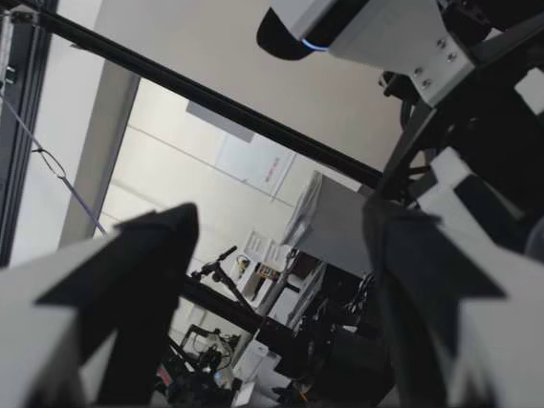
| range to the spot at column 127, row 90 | 4.04 meters |
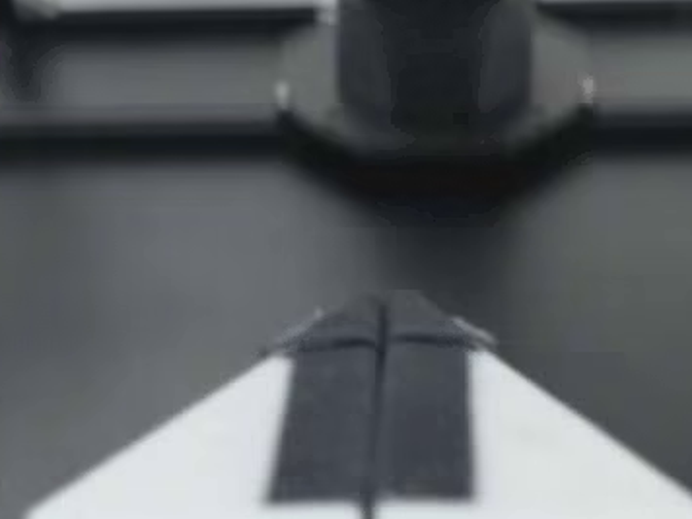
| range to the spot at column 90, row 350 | 0.63 meters |
